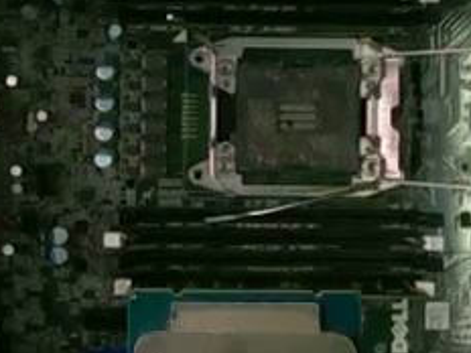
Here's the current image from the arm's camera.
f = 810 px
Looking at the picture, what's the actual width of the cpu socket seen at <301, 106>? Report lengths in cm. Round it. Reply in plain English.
The span of the cpu socket seen at <301, 106> from edge to edge is 9cm.
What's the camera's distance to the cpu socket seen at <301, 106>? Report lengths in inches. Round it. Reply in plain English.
The camera is separated from the cpu socket seen at <301, 106> by 15in.
